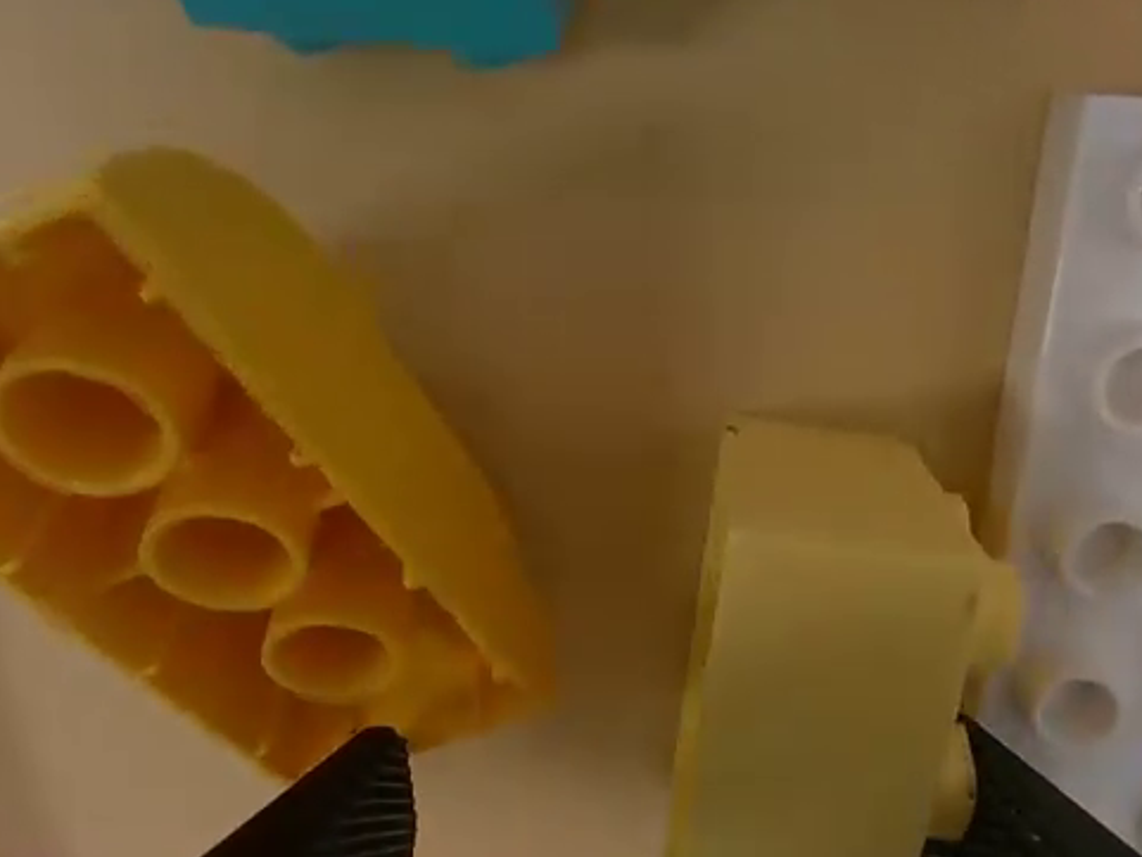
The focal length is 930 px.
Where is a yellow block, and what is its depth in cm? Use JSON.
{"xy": [143, 388], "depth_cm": 6.8}
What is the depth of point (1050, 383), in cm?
9.1
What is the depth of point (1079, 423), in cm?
9.1
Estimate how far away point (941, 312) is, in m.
0.094
